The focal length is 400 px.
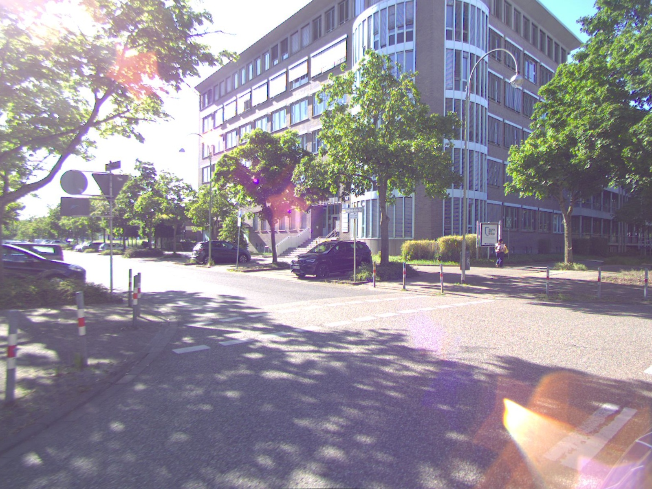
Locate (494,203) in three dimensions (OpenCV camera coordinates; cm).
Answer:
(1415, -335, 3411)

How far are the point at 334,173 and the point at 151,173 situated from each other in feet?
94.9

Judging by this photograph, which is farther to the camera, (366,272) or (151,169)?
(151,169)

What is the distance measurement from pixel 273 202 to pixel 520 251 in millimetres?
20379

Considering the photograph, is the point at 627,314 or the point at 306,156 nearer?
the point at 627,314

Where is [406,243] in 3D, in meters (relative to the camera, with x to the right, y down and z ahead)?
(5.06, -0.03, 25.54)

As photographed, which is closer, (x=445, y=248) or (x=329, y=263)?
(x=329, y=263)

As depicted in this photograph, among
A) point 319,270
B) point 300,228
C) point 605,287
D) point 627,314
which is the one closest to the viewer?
point 627,314

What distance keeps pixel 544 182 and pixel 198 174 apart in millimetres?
50665

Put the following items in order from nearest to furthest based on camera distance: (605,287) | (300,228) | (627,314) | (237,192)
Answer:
1. (627,314)
2. (605,287)
3. (237,192)
4. (300,228)

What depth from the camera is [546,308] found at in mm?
9649

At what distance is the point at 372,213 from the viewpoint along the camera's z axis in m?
31.7

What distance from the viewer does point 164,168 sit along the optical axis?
3561cm

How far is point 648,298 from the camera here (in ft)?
38.9

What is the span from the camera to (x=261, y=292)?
12.1 meters

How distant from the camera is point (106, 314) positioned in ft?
26.7

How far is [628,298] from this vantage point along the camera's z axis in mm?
11629

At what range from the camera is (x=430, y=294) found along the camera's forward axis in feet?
40.3

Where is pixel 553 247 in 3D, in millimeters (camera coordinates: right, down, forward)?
(20518, 224, 36634)

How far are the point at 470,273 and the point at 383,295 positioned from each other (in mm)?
7703

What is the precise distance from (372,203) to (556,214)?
23530 millimetres

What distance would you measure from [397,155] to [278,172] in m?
8.56

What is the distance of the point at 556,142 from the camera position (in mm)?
18221
